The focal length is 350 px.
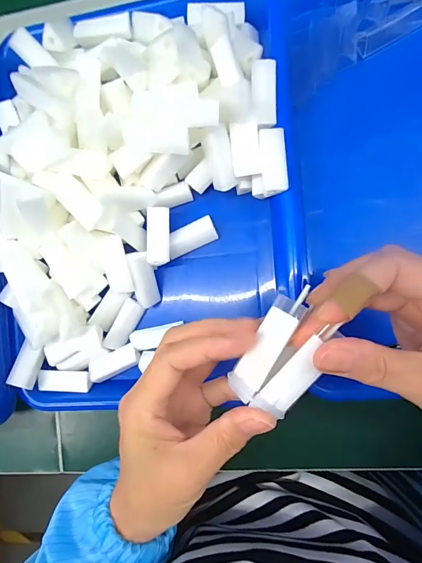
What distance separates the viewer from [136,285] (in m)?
0.29

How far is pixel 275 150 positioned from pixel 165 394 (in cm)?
18.8

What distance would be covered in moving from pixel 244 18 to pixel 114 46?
0.348 ft

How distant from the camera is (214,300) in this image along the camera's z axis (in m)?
0.31

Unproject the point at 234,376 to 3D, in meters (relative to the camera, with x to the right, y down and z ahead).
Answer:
(0.013, 0.056, 0.201)

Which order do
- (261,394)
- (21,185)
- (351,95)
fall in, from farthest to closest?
(351,95) > (21,185) > (261,394)

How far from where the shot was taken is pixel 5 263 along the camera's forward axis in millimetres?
267

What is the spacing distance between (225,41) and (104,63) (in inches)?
3.44

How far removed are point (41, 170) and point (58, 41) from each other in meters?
0.10

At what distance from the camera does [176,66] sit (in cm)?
24.6

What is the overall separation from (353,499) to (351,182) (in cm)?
27.4

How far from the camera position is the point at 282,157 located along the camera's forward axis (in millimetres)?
263

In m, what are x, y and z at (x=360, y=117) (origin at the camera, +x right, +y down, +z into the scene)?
(0.117, -0.128, 0.285)

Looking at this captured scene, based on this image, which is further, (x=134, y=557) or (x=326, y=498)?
(x=326, y=498)

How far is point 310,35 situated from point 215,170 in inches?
5.15

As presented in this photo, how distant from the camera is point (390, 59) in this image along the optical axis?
0.29 metres

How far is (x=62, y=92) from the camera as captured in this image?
247mm

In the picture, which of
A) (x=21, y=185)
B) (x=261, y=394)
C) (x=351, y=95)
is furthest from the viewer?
(x=351, y=95)

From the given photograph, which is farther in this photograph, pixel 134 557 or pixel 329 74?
pixel 329 74

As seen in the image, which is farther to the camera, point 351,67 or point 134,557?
point 351,67

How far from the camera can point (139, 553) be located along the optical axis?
20.9 cm

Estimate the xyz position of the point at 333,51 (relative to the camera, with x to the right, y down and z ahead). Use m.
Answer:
(0.096, -0.179, 0.287)

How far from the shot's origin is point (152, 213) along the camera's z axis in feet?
0.94
